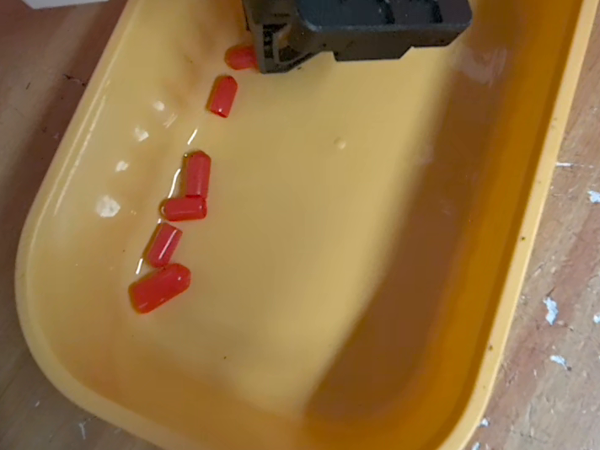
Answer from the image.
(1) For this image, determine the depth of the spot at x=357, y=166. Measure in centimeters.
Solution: Approximately 25.9 cm.
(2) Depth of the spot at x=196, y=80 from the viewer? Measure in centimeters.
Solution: Approximately 26.8 cm.
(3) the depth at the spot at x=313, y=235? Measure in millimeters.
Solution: Roughly 255 mm.
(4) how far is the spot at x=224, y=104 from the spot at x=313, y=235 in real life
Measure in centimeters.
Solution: Roughly 7.3 cm in a straight line.
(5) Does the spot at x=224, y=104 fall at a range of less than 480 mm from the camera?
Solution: yep
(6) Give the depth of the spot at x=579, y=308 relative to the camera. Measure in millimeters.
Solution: Estimated at 236 mm.
